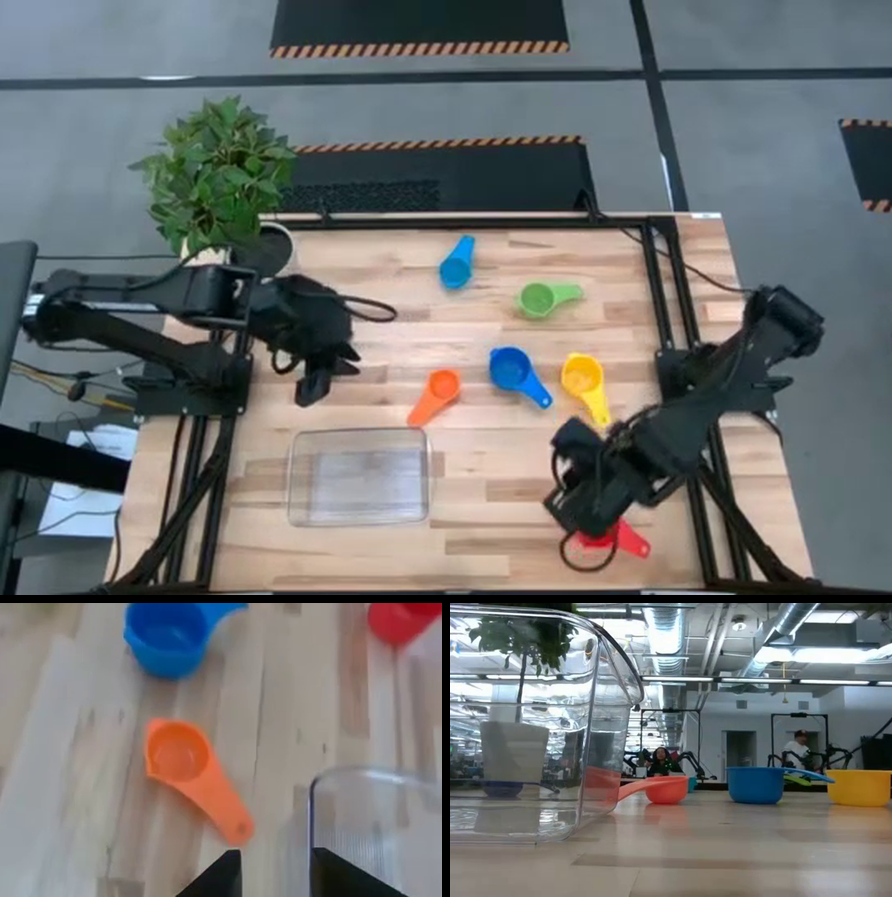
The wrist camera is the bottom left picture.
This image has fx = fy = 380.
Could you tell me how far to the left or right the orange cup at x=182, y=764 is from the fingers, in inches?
Roughly 2.6 in to the left for the orange cup at x=182, y=764.
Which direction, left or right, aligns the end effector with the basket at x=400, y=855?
The basket at x=400, y=855? right.
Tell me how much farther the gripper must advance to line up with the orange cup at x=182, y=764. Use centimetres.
Estimated 24.5 cm.
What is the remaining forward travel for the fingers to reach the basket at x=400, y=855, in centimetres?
The basket at x=400, y=855: 25.2 cm.
